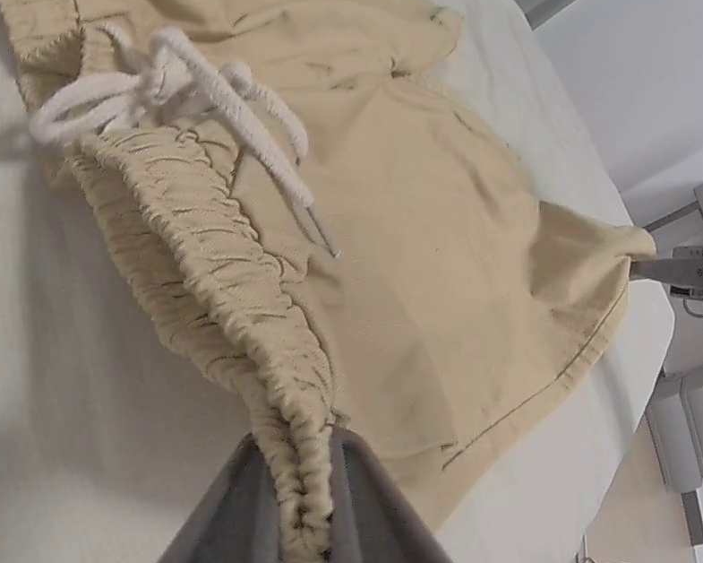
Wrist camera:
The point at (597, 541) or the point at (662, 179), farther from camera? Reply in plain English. The point at (662, 179) lies farther out.
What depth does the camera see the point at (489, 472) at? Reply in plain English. 26.6 cm from the camera.
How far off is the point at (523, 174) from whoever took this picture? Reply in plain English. Approximately 45.9 cm.
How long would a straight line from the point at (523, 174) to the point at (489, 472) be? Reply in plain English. That's roughly 30.7 cm.
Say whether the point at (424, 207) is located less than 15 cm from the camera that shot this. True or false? False.
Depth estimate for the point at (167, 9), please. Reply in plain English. Approximately 17.0 cm.
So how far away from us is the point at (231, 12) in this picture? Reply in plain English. About 20.4 cm.
